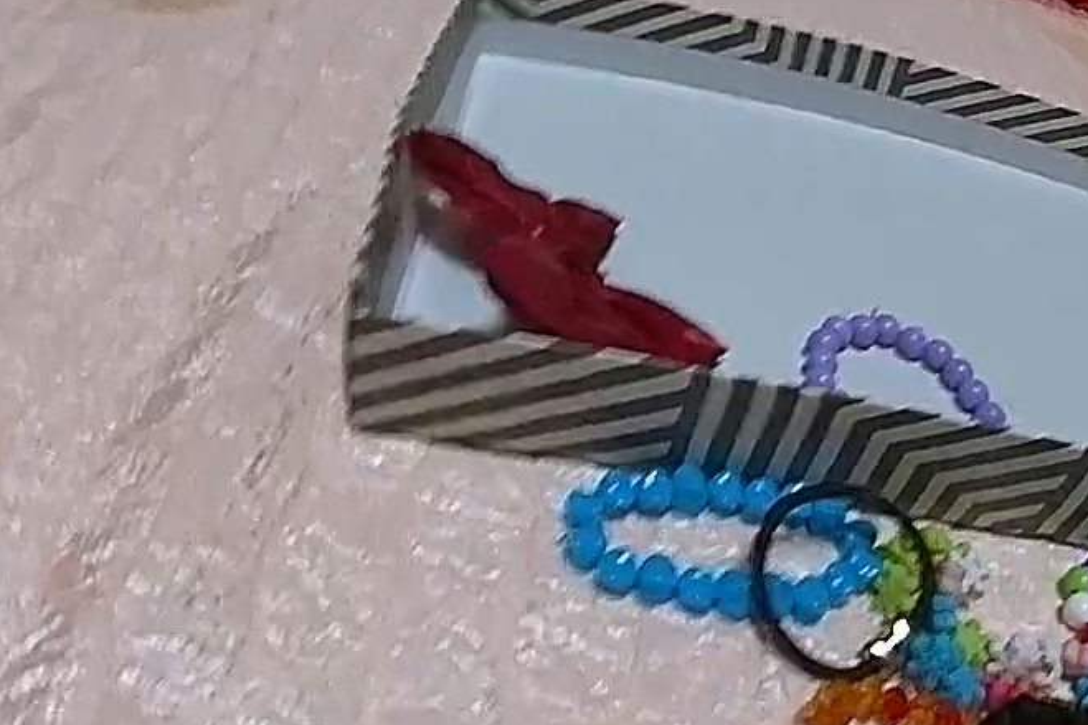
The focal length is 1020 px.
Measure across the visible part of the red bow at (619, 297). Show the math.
True span ≈ 8.7 cm
Endpoints: (447, 211), (724, 350)
Span in the image = √((724 − 447)² + (350 − 211)²) = 310 px
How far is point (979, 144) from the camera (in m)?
0.386
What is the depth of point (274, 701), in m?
0.197
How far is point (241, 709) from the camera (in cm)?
19.4
